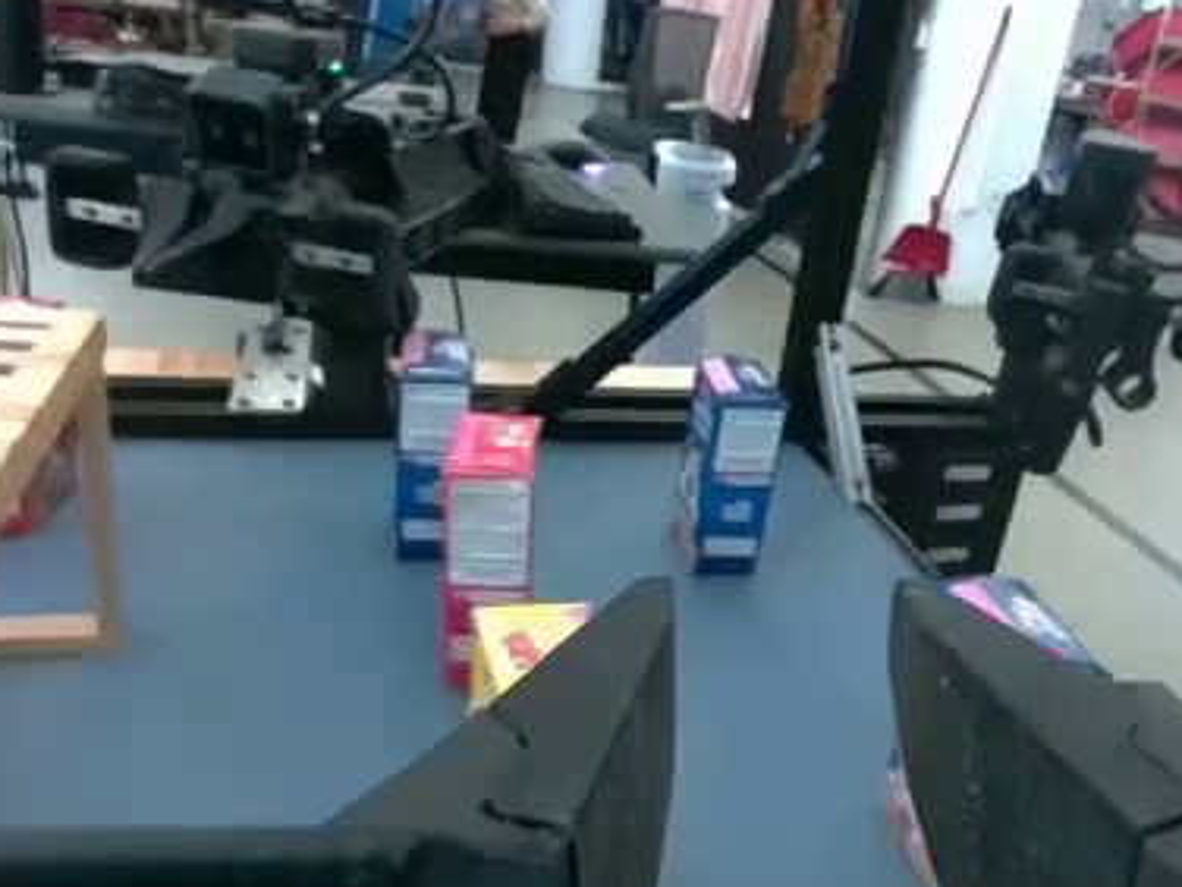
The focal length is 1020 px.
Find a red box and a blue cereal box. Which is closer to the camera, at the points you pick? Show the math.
Red box: at (491, 451), depth ≈ 47.4 cm
Blue cereal box: at (737, 401), depth ≈ 59.5 cm
Depths: 47.4 < 59.5
Closer to the camera: red box
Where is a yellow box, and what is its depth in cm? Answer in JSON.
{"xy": [520, 627], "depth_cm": 34.6}
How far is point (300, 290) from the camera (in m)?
0.56
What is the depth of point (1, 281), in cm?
117.5
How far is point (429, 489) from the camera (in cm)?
58.5
